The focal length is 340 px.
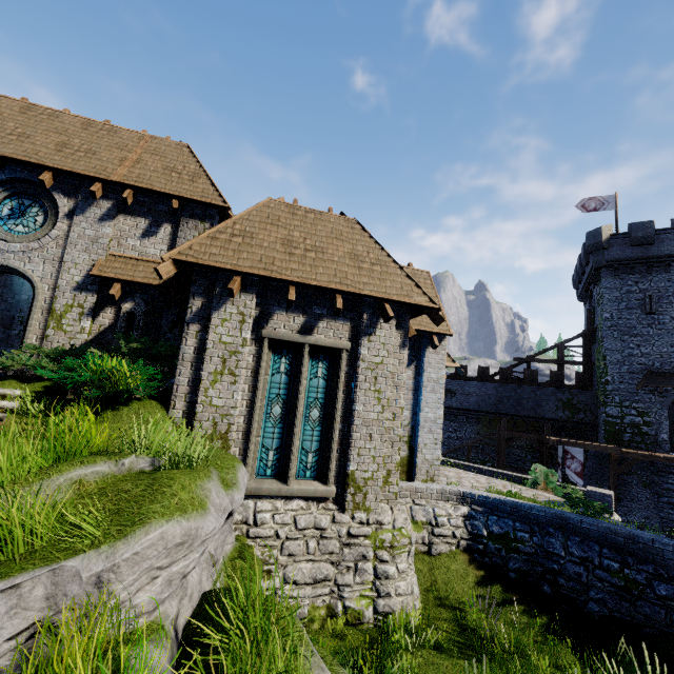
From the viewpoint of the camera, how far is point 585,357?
30875 millimetres

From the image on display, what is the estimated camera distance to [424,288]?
47.5 feet

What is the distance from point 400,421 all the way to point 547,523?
5.11m

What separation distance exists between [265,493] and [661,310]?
31471 mm

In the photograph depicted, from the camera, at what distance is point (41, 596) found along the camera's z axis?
9.25 feet

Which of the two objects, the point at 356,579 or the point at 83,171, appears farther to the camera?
the point at 83,171

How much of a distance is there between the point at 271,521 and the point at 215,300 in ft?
17.5

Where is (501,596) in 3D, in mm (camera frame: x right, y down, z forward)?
(4375, 6891, 8945)

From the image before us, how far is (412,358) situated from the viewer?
42.5 ft

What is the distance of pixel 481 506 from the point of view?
1048cm

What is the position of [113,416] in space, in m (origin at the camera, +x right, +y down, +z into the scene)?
(-4.78, 1.70, 7.19)

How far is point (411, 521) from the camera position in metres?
9.92

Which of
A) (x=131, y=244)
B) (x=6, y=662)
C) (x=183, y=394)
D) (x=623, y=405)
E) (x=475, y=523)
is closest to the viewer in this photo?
(x=6, y=662)

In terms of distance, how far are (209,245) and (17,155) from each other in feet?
23.1

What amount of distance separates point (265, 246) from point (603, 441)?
2937 cm

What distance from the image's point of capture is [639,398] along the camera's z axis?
2472 cm

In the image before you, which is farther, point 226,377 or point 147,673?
point 226,377

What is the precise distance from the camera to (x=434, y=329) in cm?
1287

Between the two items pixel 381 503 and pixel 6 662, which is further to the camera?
pixel 381 503

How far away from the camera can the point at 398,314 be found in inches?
381

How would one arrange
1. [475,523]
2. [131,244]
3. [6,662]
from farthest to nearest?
[131,244]
[475,523]
[6,662]

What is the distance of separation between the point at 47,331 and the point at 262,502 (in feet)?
26.1

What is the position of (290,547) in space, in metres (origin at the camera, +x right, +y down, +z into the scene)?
(-1.07, 4.78, 7.67)
